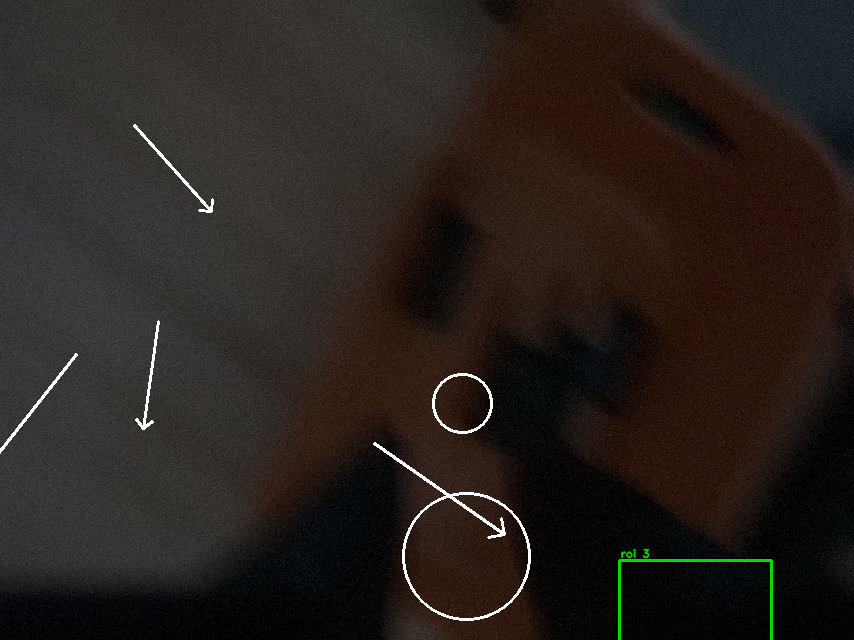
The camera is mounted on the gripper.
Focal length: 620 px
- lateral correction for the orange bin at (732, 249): right 3.4 in
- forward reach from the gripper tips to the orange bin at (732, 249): 3.2 in
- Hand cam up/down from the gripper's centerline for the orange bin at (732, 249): up
